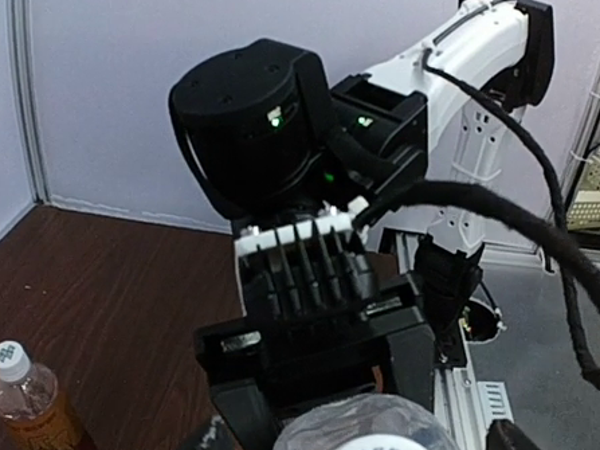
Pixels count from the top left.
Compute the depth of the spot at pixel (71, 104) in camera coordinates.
74.8 cm
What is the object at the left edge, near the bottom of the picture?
It is a clear bottle with a white cap and orange-brown contents.
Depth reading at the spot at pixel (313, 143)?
22.5 cm
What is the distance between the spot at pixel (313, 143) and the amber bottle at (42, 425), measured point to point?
31.6 cm
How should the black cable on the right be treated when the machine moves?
Keep it from snagging or pinching
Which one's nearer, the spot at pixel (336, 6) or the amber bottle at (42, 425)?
The amber bottle at (42, 425)
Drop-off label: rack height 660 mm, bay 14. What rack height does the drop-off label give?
660 mm
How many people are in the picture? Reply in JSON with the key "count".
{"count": 0}
